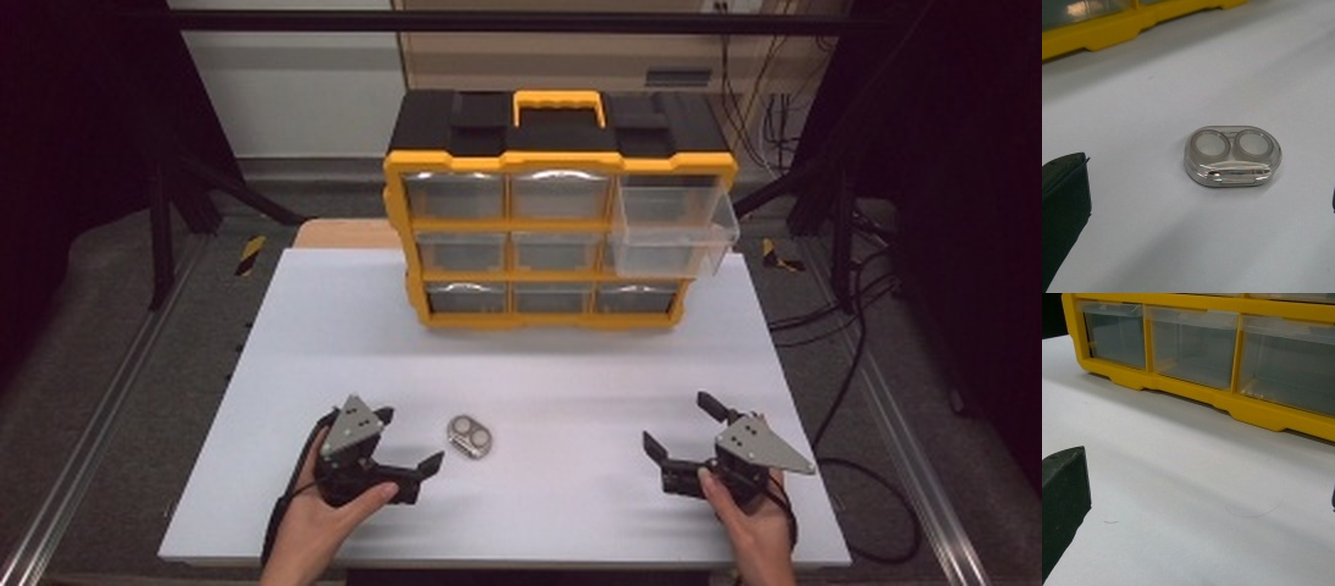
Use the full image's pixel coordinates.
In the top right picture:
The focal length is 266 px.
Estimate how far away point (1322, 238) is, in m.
0.157
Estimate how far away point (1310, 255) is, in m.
0.149
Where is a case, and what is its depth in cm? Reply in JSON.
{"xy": [1232, 157], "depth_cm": 17.0}
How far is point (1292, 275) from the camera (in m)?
0.142
